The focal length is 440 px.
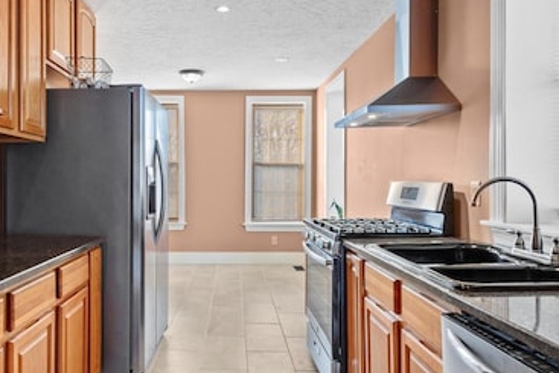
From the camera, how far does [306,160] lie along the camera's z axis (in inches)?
257

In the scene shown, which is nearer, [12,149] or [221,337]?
[12,149]

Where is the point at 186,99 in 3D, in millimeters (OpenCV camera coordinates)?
(-1370, -1259, 6272)

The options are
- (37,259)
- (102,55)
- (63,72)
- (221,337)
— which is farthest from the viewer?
(102,55)

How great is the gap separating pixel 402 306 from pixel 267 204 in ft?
15.5

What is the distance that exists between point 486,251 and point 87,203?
83.8 inches

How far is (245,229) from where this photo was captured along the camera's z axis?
21.0ft

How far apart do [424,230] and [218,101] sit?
14.0ft

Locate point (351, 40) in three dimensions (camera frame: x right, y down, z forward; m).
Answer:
(0.64, -1.36, 4.23)

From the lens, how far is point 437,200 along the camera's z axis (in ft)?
8.88

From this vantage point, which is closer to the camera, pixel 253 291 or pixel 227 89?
pixel 253 291

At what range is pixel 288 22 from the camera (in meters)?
3.67

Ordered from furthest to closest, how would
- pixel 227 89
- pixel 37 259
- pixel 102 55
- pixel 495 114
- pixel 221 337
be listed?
1. pixel 227 89
2. pixel 102 55
3. pixel 221 337
4. pixel 495 114
5. pixel 37 259

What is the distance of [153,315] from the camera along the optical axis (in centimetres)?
290

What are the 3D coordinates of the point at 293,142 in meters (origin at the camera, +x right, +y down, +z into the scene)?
(0.16, -0.65, 6.53)

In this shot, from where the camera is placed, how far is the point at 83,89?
2.58 meters

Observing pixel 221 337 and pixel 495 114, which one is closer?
pixel 495 114

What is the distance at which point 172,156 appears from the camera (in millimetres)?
6268

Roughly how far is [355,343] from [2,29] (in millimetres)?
2354

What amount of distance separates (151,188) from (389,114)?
5.20ft

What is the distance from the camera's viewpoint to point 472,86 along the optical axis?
251 centimetres

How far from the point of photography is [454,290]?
4.62 ft

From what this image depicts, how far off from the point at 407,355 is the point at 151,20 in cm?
305
